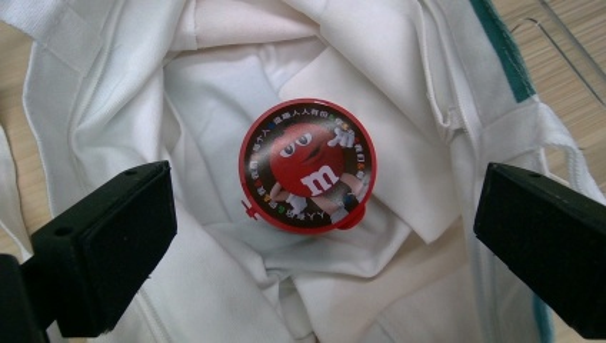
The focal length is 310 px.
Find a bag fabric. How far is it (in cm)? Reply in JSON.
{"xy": [159, 75], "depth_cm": 19.4}
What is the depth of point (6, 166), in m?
0.22
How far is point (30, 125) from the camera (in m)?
0.13
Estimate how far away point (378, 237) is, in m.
0.20
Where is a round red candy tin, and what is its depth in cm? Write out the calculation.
Position in the image: (308, 163)
Opposite edges: (239, 166), (375, 166)
Size in the image = 375 − 239 = 136 px
True size ≈ 6.3 cm
Distance from the camera = focal length × true size ÷ size in the image = 310 × 6.3 ÷ 136 = 14.4 cm
